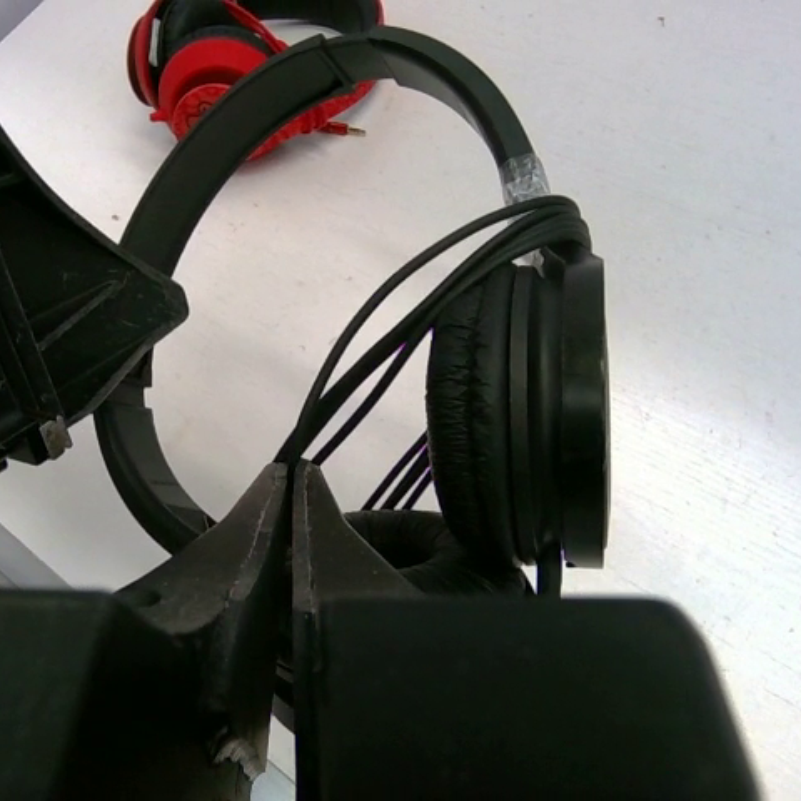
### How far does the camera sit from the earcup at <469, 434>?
15.3 cm.

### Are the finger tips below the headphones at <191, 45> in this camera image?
Yes.

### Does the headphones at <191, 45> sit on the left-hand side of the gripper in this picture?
Yes.

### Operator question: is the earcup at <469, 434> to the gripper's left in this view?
No.

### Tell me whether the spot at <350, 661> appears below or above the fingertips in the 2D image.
Below.

